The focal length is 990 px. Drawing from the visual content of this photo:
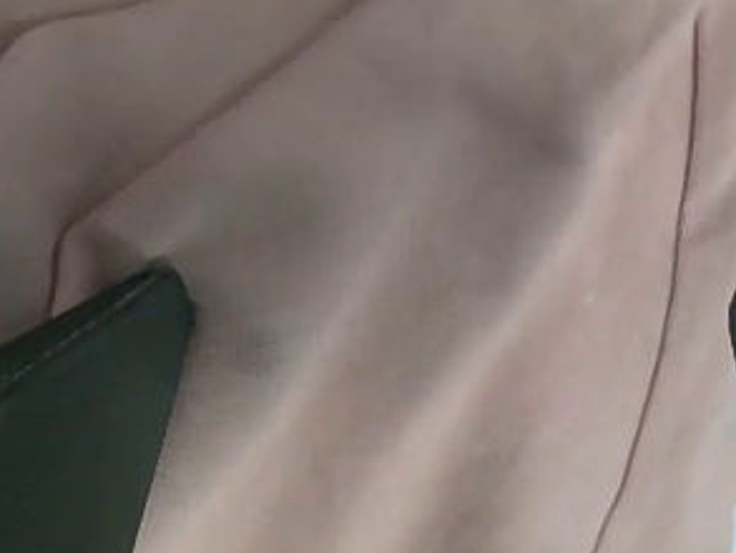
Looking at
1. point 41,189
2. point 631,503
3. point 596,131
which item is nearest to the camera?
point 41,189

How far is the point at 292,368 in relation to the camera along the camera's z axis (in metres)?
0.158

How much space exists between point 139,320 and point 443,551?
0.099 meters

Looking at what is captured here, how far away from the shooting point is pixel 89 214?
5.36 inches

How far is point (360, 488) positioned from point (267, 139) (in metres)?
0.069

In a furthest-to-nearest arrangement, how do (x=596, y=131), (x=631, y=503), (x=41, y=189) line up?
(x=631, y=503)
(x=596, y=131)
(x=41, y=189)

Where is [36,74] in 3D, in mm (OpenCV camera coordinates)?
(-42, -26, 126)

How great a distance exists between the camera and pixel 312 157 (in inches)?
5.73

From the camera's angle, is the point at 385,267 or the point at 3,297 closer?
the point at 3,297

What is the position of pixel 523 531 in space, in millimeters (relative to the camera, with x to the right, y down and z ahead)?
(33, 53, 209)

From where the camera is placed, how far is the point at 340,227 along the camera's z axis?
0.150 m

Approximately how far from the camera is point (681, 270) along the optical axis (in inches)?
7.78

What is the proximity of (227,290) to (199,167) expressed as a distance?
0.065 feet

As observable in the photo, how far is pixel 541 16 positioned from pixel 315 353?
63 millimetres

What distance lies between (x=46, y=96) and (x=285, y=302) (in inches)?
1.80

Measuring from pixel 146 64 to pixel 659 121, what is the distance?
0.089m

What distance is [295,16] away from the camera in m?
0.139

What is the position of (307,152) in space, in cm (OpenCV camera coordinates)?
(-0.9, -1.8, 14.5)

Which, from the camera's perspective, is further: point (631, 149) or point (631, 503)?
point (631, 503)

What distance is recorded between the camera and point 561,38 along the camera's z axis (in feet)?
0.492

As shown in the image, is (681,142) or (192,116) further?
(681,142)

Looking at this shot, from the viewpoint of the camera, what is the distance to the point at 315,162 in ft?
0.479

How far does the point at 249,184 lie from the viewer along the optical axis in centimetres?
14.4
